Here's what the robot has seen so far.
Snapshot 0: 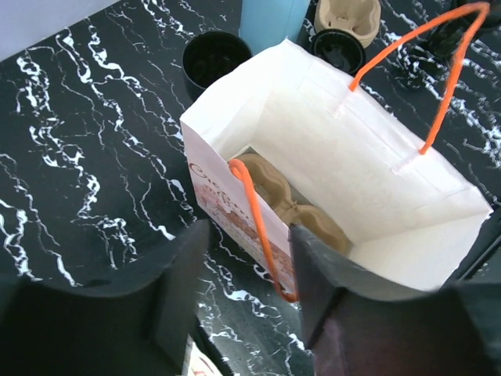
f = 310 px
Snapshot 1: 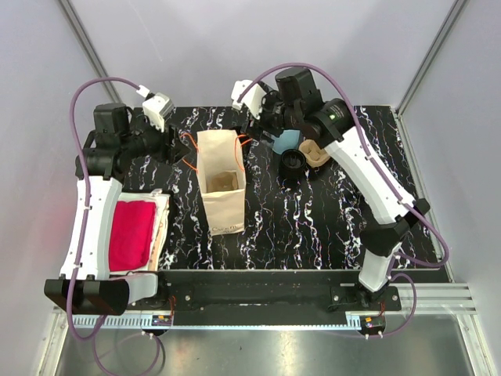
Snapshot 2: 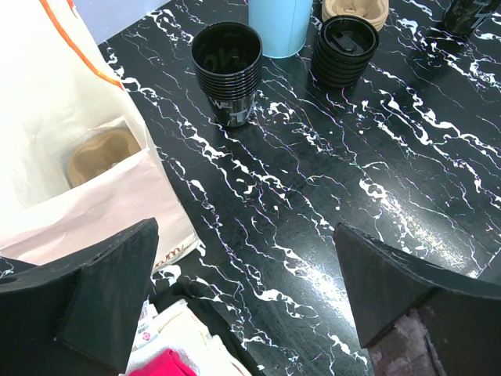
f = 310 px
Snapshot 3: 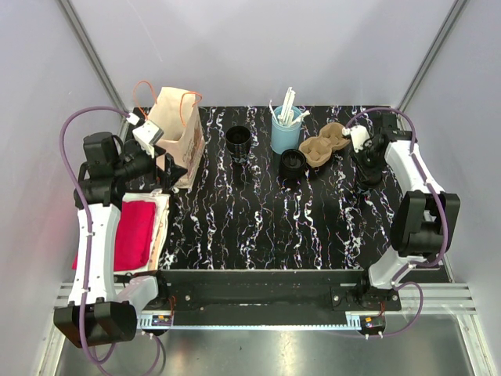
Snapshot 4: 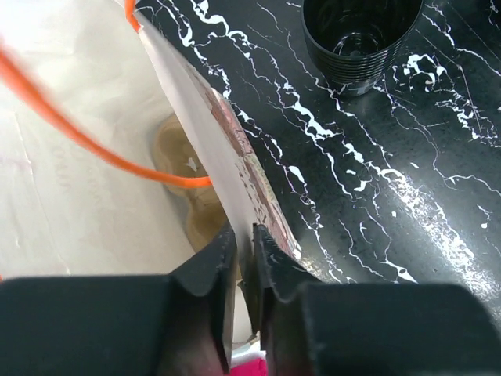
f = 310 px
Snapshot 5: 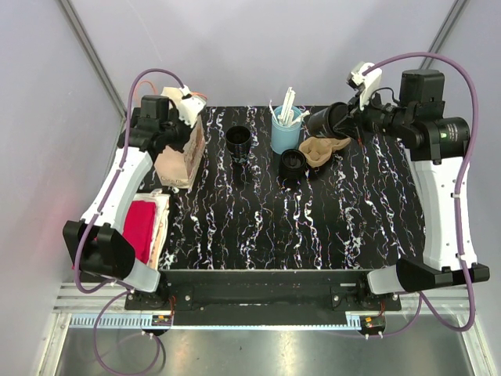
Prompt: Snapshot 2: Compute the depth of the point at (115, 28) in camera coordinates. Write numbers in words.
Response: fifty-six centimetres

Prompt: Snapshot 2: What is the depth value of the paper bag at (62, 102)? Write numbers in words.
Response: thirty-seven centimetres

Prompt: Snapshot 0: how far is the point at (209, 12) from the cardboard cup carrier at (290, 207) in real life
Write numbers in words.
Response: thirty-nine centimetres

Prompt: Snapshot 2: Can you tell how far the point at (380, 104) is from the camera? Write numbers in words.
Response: fifty-one centimetres

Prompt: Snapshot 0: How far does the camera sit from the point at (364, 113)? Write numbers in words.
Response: twenty-five centimetres

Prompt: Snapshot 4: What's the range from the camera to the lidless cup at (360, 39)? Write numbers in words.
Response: thirty-two centimetres

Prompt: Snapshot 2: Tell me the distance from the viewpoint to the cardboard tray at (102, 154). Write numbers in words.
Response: forty-five centimetres

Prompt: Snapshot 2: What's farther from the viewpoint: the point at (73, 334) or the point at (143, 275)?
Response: the point at (143, 275)

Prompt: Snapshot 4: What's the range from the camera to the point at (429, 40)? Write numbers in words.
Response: thirty-four centimetres

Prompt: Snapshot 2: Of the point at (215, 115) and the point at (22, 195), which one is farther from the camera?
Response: the point at (215, 115)

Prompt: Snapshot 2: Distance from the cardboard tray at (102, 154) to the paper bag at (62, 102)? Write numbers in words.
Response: ten centimetres

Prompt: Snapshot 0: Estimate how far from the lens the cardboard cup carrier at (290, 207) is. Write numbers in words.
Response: forty-three centimetres

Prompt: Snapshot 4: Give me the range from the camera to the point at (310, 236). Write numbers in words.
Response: thirty-seven centimetres

